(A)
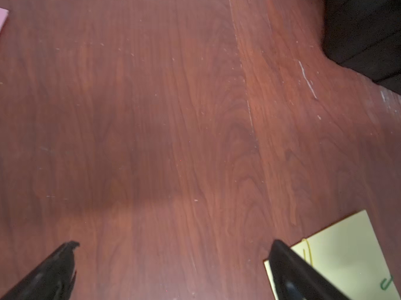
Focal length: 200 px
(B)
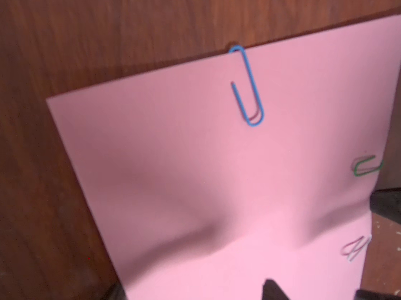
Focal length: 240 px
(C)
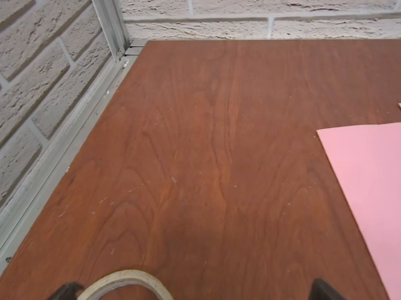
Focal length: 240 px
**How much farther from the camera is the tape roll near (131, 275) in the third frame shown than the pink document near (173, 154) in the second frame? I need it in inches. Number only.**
4.3

